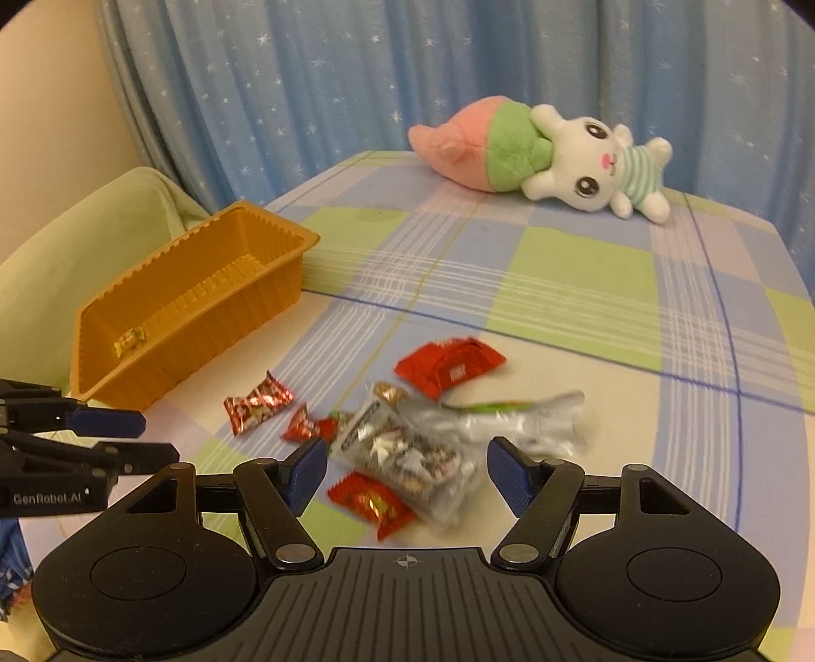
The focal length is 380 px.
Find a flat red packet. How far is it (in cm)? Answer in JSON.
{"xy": [451, 367], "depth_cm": 25.9}
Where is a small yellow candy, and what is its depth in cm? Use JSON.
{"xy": [131, 340], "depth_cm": 36.8}
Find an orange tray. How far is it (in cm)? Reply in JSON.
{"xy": [286, 240], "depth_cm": 36.1}
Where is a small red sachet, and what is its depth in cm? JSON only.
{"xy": [370, 502], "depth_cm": 20.0}
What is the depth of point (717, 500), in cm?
16.6
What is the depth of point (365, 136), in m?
0.758
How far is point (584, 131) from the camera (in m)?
0.357
